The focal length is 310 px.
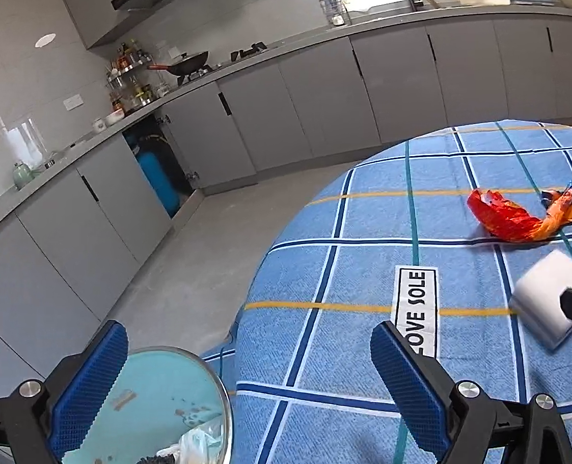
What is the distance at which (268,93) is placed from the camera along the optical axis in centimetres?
169.6

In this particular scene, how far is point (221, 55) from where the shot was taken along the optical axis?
6.809 ft

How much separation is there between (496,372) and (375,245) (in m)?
0.16

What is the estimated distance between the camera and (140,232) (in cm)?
156.9

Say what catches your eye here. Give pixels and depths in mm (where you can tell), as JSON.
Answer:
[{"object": "wrapper", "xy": [518, 214], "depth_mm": 221}, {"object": "box", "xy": [548, 291]}, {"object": "round bin", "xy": [126, 418], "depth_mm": 296}, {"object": "wok", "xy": [192, 64], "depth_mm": 1837}]

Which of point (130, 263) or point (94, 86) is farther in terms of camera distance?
point (94, 86)

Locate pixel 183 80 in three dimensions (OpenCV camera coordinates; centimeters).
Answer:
(-68.9, -107.1, 194.0)

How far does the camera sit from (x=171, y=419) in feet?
1.11

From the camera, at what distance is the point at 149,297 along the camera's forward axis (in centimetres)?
143.1

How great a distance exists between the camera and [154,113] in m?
1.88

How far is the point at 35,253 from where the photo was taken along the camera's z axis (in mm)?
963

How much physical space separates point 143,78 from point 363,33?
1823mm

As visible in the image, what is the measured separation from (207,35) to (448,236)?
238.8cm

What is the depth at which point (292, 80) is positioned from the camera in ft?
5.32

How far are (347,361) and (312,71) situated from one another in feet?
5.53

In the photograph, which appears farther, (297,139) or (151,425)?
(297,139)

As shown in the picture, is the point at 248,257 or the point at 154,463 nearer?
the point at 154,463

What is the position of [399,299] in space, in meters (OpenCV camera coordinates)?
(0.088, 0.051, 0.229)
